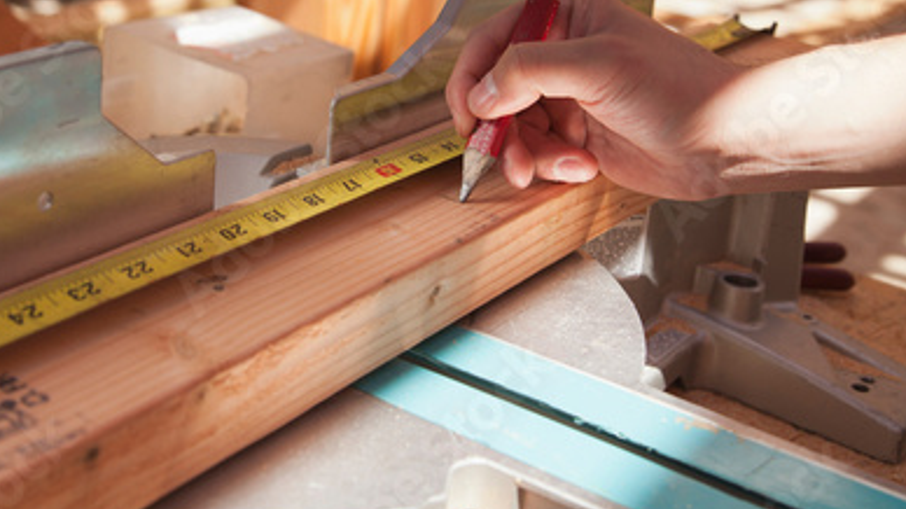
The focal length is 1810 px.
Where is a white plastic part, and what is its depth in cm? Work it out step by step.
Pixel: (220, 78)
Edge pixels: (103, 71), (344, 82)
Apparent size = sqrt((344 - 103)^2 + (82 - 71)^2) = 241 px
Actual size ≈ 12.6 cm
Depth = focal length * actual size / apparent size = 1810 * 12.6 / 241 = 94.6 cm
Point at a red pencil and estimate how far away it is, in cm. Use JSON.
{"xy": [498, 127], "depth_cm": 64.1}
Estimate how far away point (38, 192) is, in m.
0.541
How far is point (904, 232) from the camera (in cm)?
120.0
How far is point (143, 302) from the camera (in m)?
0.549
